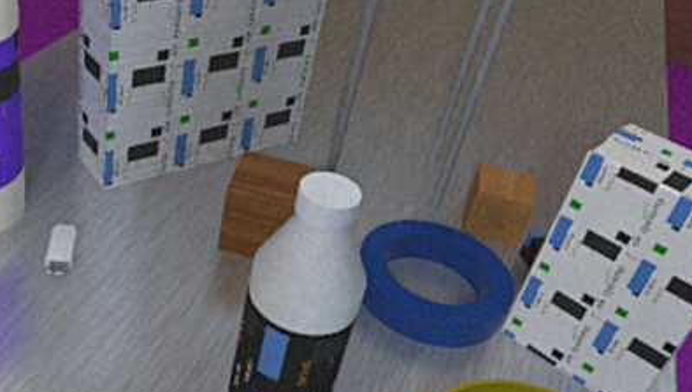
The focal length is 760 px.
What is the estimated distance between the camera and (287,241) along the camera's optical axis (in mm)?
381

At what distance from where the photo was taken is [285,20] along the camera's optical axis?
0.637 m

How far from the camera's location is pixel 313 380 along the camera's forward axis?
414mm

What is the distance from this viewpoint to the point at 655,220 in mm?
486

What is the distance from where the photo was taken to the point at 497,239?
66.9 cm

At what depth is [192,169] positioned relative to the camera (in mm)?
660

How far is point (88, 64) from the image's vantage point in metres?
0.573

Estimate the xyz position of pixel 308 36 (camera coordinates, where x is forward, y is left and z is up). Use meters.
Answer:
(0.666, 0.034, 0.138)

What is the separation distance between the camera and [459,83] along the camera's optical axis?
70.5 centimetres

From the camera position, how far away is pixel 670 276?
1.620 ft
